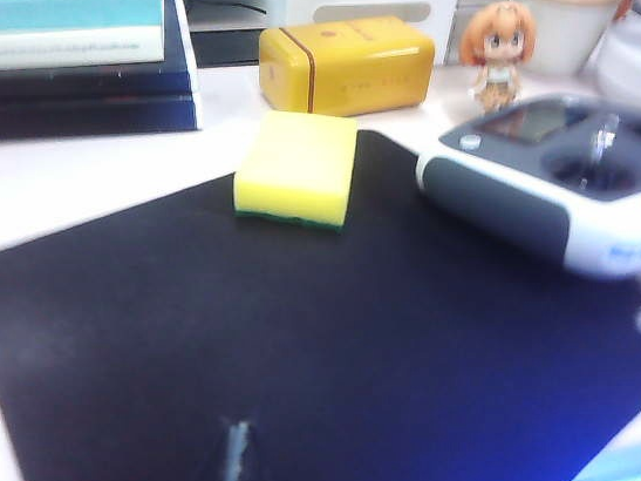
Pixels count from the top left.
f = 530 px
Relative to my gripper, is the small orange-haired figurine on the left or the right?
right
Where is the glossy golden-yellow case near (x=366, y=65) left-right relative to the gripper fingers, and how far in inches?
2.7 to the right
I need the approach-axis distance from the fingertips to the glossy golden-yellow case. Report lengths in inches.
15.2
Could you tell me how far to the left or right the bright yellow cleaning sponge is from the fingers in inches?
0.4 to the right
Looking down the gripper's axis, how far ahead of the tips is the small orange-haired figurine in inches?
14.5
